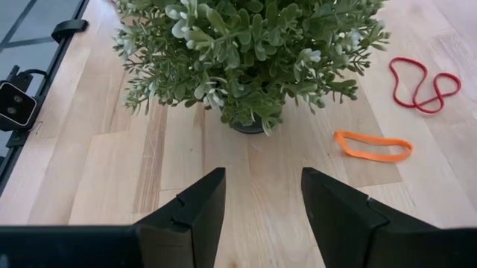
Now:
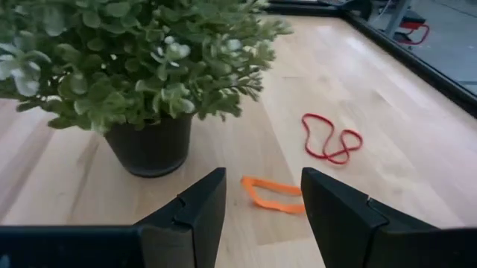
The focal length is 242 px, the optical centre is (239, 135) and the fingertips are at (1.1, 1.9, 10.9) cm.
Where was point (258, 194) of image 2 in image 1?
[349, 145]
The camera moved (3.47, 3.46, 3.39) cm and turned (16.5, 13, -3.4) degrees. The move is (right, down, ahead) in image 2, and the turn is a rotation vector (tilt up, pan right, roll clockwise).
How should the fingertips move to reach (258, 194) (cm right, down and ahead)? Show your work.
In image 1: (349, 145)
Lens distortion: small
Corrected for the turn = (349, 145) rotated by (-16.5, -13, 3.4) degrees = (289, 219)
Parallax in x = 289 - 258 = 31 px
Pixels from centre = 289 - 239 = 50 px
Depth = (focal length · move right - pixels from centre · move ahead) / parallax = (242 · 3.47 - 50 · 3.39) / 31 = (839.74 - 169.5) / 31 = 670.24 / 31 = 21.6 cm
Right of the camera = (x - centre x) · depth / focal length = (258 - 239) · 21.6 / 242 = 1.7 cm
Down from the camera = (y - centre y) · depth / focal length = (194 - 135) · 21.6 / 242 = 5.3 cm
From the fingertips = (right, down, depth) - fingertips = (1.7, 5.3, 21.6) - (1.1, 1.9, 10.9) = (0.6, 3.4, 10.7) cm
Between the fingers? no
